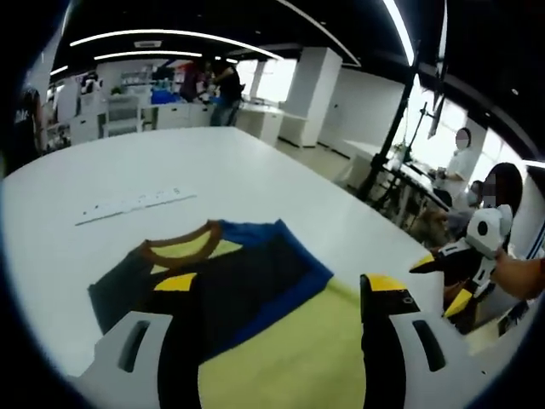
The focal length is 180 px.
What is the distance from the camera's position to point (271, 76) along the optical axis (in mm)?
4357

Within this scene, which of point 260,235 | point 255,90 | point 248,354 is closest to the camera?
point 248,354

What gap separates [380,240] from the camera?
1.266 ft

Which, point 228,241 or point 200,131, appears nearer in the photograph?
point 228,241

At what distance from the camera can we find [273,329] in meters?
0.178

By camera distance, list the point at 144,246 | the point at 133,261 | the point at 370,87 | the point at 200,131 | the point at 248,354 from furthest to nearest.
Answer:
the point at 370,87 → the point at 200,131 → the point at 144,246 → the point at 133,261 → the point at 248,354

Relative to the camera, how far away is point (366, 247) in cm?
35.3

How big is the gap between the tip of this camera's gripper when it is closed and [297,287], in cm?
13.2

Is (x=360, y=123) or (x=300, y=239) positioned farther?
(x=360, y=123)

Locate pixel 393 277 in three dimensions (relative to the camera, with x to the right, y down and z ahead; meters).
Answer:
(0.231, 0.151, 0.291)

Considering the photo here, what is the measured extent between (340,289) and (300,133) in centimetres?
393.3

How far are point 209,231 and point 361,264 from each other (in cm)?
28.0

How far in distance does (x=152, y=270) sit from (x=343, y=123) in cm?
481.1

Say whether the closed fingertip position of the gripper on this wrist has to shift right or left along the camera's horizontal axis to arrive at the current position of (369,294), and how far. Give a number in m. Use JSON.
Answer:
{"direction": "right", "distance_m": 0.052}

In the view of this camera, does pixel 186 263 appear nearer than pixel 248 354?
No

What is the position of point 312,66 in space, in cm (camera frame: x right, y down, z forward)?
(70.3, -296.9, 308.0)

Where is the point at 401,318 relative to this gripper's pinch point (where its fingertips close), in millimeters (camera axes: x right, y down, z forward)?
(56, 0, -71)

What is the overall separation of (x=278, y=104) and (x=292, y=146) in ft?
4.733

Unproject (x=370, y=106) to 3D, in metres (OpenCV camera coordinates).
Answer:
(2.204, -2.313, 3.542)

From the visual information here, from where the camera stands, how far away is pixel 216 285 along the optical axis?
0.667ft

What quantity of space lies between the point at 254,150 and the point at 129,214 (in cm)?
52.0

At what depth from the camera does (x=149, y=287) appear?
163 mm

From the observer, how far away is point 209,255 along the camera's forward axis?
0.239m

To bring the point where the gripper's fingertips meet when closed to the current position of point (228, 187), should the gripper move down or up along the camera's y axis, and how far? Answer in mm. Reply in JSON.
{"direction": "up", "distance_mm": 85}

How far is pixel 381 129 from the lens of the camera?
3.571m

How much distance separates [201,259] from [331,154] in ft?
14.754

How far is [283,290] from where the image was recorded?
0.737 feet
